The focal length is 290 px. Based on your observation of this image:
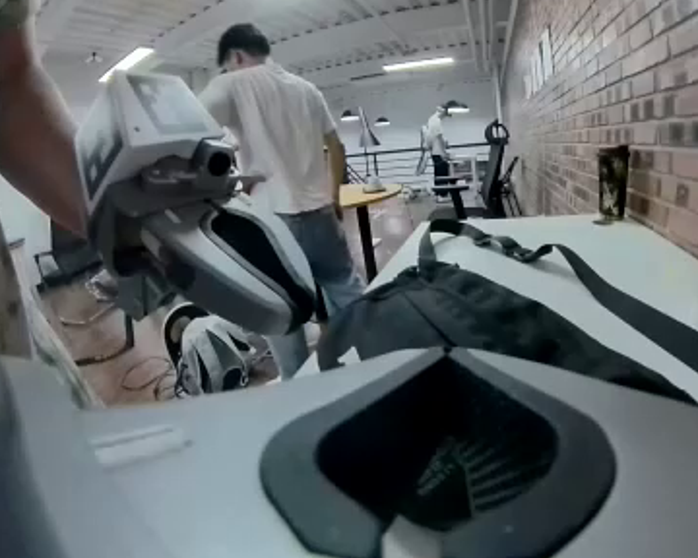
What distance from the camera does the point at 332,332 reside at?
1.240 ft

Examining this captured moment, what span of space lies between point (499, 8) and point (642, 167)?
3.481 m

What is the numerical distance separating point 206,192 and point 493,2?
3607mm

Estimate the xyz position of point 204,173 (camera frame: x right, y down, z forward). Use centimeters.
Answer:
(-10.1, -6.6, 19.4)

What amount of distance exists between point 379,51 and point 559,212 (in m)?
4.234

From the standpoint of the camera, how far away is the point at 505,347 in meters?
0.248

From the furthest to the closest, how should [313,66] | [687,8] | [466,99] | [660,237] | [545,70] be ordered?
[313,66] → [466,99] → [545,70] → [660,237] → [687,8]

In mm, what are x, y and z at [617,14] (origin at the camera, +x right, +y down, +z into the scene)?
(635, -656, 327)

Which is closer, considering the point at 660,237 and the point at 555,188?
the point at 660,237

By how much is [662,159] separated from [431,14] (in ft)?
13.348

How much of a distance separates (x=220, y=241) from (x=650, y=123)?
31.01 inches

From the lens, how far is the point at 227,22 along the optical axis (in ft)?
9.860

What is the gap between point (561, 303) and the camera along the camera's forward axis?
1.097 feet

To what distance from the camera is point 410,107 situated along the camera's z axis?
4.194 m

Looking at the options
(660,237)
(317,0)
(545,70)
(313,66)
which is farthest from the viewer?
(313,66)

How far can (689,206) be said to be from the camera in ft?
0.924

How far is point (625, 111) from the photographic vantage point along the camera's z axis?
0.438 metres

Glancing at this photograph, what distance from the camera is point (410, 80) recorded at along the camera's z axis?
398.3 cm

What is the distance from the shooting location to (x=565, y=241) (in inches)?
19.82

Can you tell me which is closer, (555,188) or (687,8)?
(687,8)

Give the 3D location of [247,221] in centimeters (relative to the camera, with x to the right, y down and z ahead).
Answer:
(-7.3, -3.8, 21.3)

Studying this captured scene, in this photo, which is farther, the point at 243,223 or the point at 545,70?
the point at 545,70

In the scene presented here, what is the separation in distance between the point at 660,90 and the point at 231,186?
0.751m
